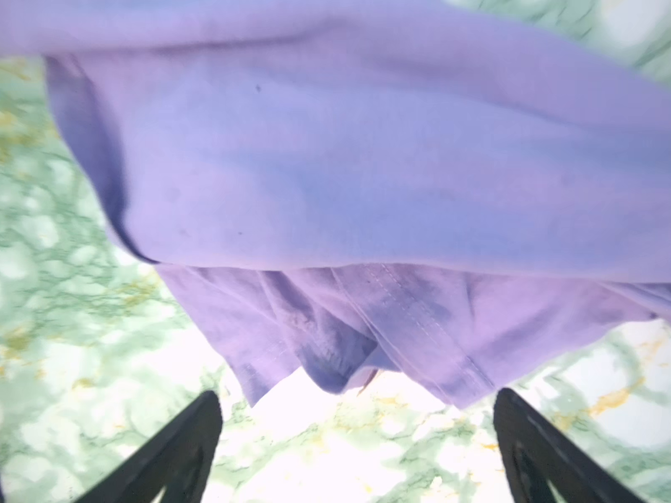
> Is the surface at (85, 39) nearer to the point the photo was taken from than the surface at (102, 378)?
yes
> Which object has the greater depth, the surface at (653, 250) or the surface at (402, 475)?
the surface at (402, 475)
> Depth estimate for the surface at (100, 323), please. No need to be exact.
about 220 millimetres
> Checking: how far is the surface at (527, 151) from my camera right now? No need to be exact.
about 102 millimetres
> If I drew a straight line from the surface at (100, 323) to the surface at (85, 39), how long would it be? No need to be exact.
about 173 millimetres
